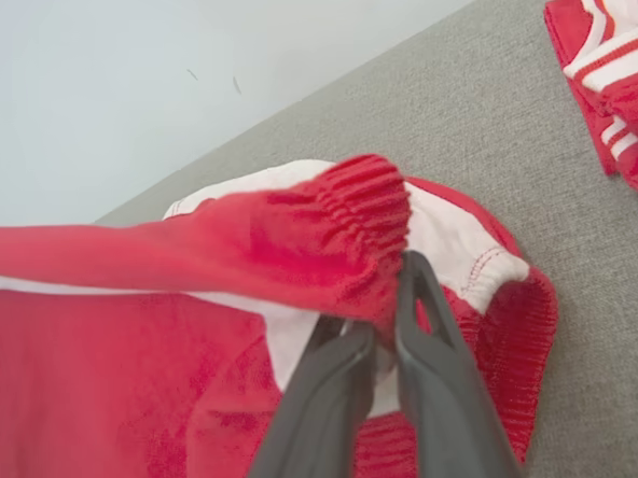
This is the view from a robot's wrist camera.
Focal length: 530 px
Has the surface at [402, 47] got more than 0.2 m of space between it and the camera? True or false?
true
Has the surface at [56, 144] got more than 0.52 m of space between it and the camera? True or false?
true
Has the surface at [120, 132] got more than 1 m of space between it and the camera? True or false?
false
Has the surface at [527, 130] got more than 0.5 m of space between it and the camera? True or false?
false
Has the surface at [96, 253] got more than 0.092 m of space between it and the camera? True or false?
true
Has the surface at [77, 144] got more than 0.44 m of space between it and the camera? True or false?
true
